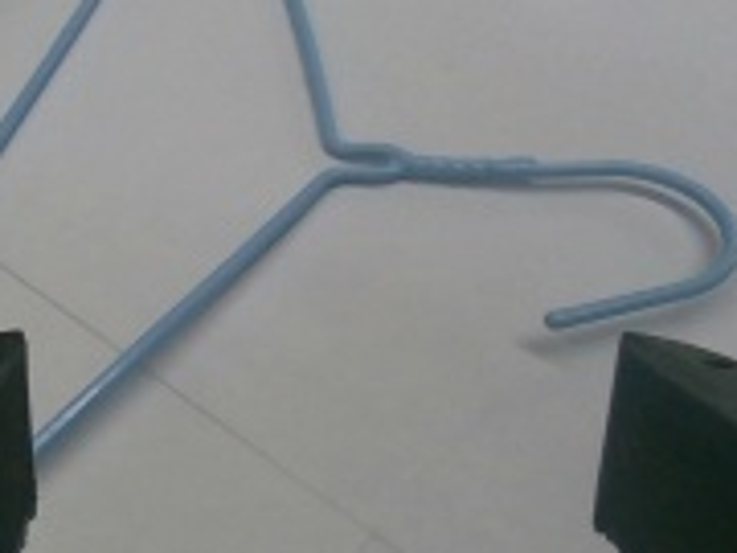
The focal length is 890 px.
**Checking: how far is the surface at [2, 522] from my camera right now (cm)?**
It's roughly 8.2cm from the lens.

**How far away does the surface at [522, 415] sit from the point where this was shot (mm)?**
The camera is 195mm from the surface at [522, 415].

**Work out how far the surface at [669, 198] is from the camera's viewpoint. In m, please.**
Depth: 0.242m.

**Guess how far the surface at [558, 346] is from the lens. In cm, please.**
That's 20.9cm.

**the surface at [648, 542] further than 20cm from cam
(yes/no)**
No

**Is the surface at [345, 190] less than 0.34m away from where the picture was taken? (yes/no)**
Yes

